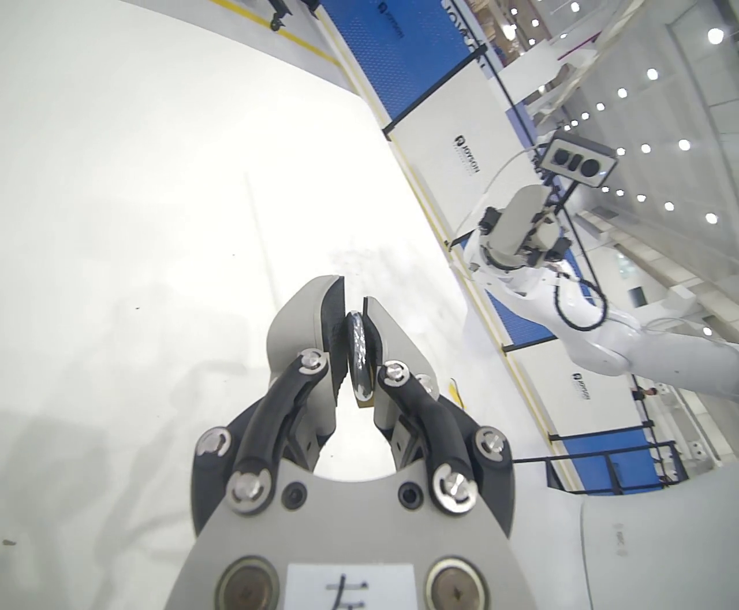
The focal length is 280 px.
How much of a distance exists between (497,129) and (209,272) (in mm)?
3253

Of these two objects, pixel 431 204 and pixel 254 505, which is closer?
pixel 254 505

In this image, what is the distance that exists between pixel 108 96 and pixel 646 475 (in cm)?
493.7

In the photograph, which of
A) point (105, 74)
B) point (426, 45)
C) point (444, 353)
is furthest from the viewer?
point (426, 45)

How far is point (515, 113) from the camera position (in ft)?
8.440

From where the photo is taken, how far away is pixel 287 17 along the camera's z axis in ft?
7.288

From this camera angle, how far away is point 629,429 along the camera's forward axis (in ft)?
9.498

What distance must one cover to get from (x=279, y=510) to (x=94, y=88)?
29.9cm

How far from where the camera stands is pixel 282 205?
29.8 cm

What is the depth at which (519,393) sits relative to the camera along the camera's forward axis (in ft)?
11.380

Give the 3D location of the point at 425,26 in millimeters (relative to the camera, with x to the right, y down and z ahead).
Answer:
(633, -2676, 2482)

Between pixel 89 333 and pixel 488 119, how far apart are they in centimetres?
335.1

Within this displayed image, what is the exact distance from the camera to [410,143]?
2.998 m

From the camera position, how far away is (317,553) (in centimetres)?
5.0

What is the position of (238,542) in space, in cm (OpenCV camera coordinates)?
(-2.4, 4.7, 5.1)

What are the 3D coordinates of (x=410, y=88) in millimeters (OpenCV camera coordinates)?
(526, -2242, 2770)

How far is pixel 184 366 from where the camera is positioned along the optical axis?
0.177 metres

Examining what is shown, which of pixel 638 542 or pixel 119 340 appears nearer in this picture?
pixel 119 340

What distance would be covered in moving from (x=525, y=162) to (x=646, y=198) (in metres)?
4.246

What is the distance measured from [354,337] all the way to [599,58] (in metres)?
6.750

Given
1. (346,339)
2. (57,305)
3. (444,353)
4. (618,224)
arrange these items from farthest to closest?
(618,224) > (444,353) > (57,305) > (346,339)

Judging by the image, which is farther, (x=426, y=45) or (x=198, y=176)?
(x=426, y=45)

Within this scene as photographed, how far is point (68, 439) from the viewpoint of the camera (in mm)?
125
